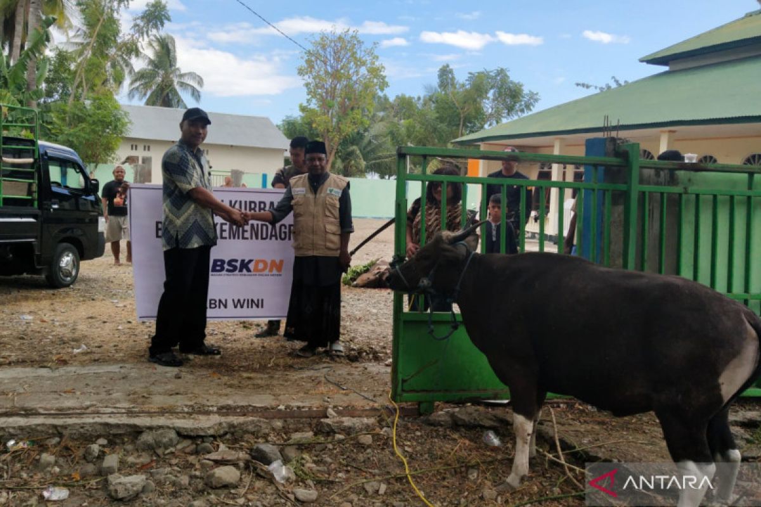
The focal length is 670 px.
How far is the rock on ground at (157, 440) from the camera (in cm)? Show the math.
Opposite edges: (136, 440), (179, 439)
Actual span ≈ 26.3 cm
Span in pixels = √((179 − 136)² + (440 − 439)²) = 43 px
Distance = focal length × actual span / span in pixels = 670 × 26.3 / 43 = 409.8 cm
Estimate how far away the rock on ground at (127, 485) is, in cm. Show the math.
Opposite edges: (107, 484), (146, 483)
Actual span ≈ 21.0 cm
Span in pixels = √((146 − 107)² + (484 − 483)²) = 39 px
Distance = focal length × actual span / span in pixels = 670 × 21.0 / 39 = 360.8 cm
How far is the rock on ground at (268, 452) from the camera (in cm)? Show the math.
Opposite edges: (250, 454), (281, 454)
Actual span ≈ 18.4 cm
Span in pixels = 281 − 250 = 31 px
Distance = focal length × actual span / span in pixels = 670 × 18.4 / 31 = 397.7 cm
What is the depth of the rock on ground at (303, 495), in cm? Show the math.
Opposite edges: (292, 491), (317, 495)
Actual span ≈ 14.1 cm
Span in pixels = √((317 − 292)² + (495 − 491)²) = 25 px
Distance = focal length × actual span / span in pixels = 670 × 14.1 / 25 = 377.9 cm
